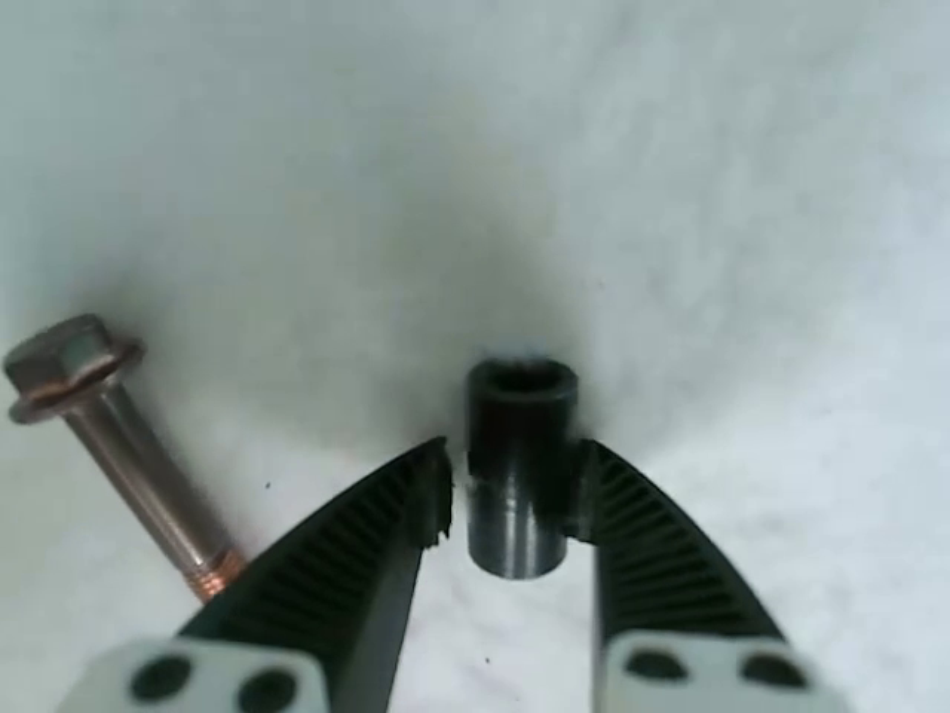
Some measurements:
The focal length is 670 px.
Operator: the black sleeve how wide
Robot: about 0.016 m
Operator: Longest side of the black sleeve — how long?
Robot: about 0.037 m
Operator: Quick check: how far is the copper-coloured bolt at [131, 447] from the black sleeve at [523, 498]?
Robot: about 0.063 m
